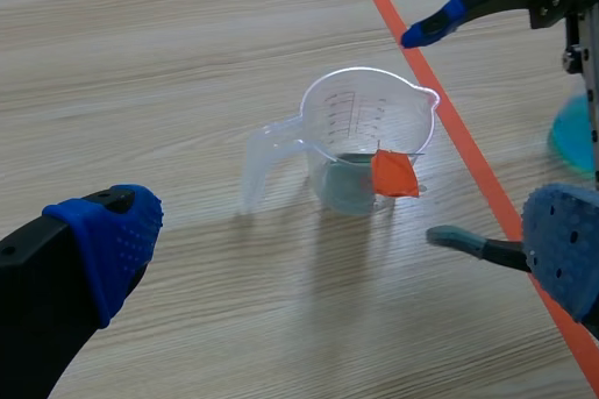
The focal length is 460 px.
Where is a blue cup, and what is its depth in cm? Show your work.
Position in the image: (572, 135)
Edge pixels: (568, 102), (573, 167)
Apparent size = sqrt((573 - 568)^2 + (167 - 102)^2) = 65 px
True size ≈ 5.9 cm
Distance from the camera = focal length * true size / apparent size = 460 * 5.9 / 65 = 41.8 cm
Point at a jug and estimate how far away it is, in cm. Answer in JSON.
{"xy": [368, 137], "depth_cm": 39.3}
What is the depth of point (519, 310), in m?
0.336
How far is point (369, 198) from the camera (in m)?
0.349
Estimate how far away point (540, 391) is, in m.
0.306
